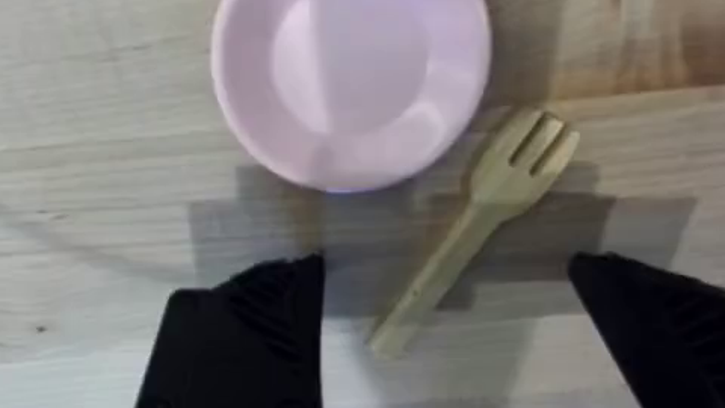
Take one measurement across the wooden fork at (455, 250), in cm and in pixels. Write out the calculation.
Physical size ≈ 11.4 cm
Edge pixels: (378, 354), (555, 118)
Size in the image = √((555 − 378)² + (354 − 118)²) = 295 px
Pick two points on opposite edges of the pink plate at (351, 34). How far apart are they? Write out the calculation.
Physical size ≈ 7.9 cm
Edge pixels: (212, 70), (487, 70)
Size in the image = 487 − 212 = 275 px
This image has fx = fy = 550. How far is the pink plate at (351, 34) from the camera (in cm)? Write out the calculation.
Depth = focal length × physical size / size in the image = 550 × 7.9 / 275 = 15.8 cm
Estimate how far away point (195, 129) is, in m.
0.177
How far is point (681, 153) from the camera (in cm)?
18.8
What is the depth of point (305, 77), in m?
0.164
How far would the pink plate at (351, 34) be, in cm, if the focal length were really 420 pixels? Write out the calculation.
Depth = focal length × physical size / size in the image = 420 × 7.9 / 275 = 12.1 cm
